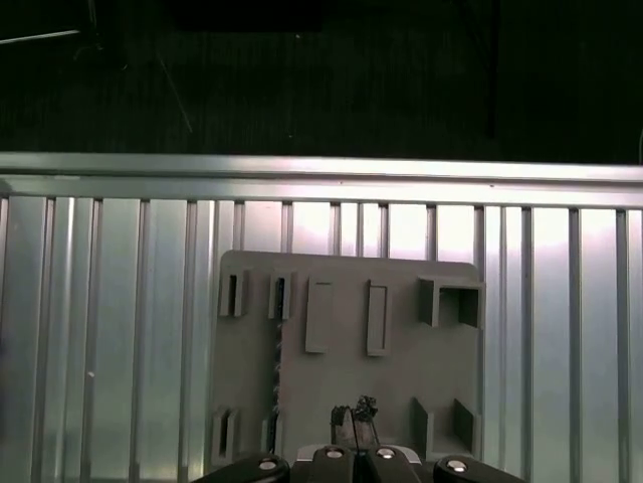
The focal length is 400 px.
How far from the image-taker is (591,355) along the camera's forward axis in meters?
0.325

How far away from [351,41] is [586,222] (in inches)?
39.47

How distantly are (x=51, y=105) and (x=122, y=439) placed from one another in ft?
3.805

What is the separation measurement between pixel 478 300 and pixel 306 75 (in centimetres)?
101.1

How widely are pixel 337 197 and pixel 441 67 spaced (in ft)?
3.248

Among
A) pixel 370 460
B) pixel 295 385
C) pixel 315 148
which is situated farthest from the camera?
pixel 315 148

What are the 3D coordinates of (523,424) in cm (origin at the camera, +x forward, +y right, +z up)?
(32.3, 16.7, -14.5)

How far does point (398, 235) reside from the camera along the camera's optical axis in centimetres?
32.8

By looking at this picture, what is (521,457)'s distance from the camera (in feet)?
1.057

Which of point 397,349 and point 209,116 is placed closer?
point 397,349

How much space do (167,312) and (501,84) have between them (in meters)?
1.151

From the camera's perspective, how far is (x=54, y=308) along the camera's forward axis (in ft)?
1.061

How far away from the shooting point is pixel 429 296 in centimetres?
29.3

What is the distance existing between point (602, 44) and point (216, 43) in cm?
110.8

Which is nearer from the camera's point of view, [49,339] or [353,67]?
[49,339]

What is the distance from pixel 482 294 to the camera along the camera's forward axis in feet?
0.930

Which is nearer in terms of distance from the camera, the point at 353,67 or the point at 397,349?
the point at 397,349

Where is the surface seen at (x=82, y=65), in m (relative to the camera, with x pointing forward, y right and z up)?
(1.134, -0.683, 0.521)

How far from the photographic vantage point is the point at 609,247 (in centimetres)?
32.9

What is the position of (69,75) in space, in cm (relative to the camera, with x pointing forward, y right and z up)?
(113.3, -72.0, 49.1)

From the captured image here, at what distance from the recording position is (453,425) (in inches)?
12.21

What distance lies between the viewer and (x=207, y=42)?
1.141 metres

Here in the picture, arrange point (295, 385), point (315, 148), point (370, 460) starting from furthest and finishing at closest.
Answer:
point (315, 148)
point (295, 385)
point (370, 460)
